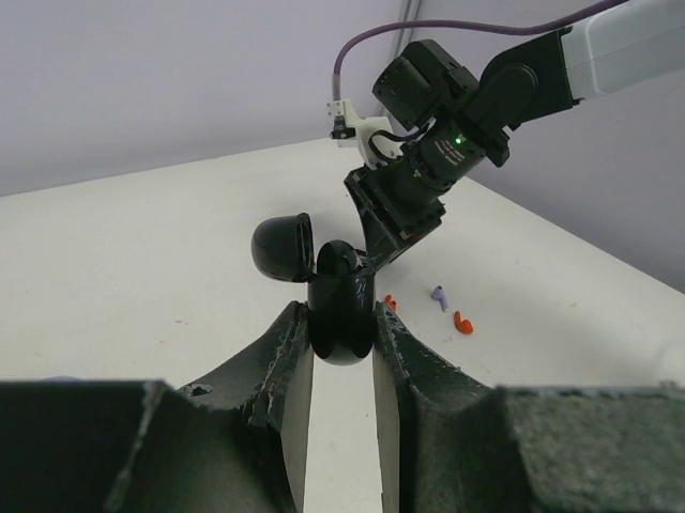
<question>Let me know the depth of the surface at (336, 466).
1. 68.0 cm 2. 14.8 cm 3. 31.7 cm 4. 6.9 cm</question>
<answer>3</answer>
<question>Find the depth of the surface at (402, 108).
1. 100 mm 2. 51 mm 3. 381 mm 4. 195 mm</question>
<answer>3</answer>
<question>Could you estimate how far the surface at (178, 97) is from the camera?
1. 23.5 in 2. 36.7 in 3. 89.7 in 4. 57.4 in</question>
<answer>1</answer>
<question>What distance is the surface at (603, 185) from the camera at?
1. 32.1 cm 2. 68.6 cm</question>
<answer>2</answer>
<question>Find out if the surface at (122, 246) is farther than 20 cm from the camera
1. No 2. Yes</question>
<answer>2</answer>
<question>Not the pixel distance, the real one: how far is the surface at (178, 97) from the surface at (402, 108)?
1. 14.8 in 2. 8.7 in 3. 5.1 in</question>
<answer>1</answer>
